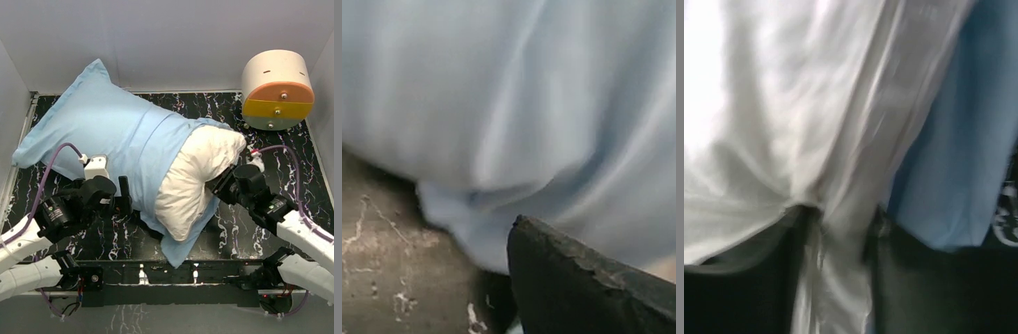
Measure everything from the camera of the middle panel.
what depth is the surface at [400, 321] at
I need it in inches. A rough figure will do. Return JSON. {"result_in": 13}
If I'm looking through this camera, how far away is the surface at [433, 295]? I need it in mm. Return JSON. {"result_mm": 327}
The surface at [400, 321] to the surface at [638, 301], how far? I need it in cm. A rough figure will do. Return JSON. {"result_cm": 24}
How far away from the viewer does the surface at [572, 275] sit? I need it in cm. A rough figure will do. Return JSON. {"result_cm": 12}
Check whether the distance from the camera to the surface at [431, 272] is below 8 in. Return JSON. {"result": false}
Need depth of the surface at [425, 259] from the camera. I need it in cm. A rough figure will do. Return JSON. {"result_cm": 32}
